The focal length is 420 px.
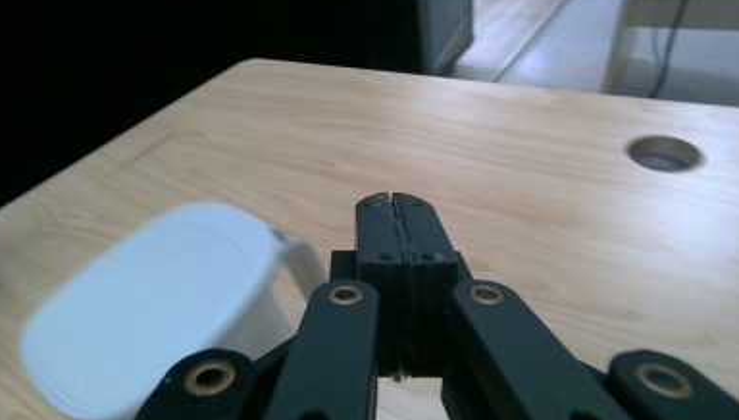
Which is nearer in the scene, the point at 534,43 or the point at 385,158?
the point at 385,158

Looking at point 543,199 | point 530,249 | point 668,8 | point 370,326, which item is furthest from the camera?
point 668,8

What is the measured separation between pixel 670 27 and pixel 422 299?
1.491 m

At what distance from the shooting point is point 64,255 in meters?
0.348

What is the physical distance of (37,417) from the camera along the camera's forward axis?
24.0 cm

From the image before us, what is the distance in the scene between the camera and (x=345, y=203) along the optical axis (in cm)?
34.2

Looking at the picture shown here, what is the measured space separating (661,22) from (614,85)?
0.306 meters

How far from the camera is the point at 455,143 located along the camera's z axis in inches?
15.02

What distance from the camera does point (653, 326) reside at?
0.745 ft

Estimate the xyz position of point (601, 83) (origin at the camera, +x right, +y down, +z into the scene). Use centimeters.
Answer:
(88.5, -48.2, 161.0)

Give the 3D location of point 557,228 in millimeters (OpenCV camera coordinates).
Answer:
(128, 12, 289)

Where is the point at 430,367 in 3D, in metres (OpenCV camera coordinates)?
(0.012, 0.031, 0.082)

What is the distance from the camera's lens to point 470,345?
0.212 ft

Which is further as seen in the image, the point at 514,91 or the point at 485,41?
the point at 485,41

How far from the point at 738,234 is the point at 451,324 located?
28.6 centimetres

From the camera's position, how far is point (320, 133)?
1.412 feet

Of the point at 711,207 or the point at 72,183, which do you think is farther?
the point at 72,183

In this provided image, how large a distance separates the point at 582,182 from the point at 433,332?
0.929ft

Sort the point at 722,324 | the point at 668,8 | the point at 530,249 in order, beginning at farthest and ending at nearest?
the point at 668,8, the point at 530,249, the point at 722,324

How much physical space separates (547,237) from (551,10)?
7.925ft

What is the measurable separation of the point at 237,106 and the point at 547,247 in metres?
0.395

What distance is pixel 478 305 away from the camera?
0.228 feet

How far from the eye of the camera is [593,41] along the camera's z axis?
1.896 metres
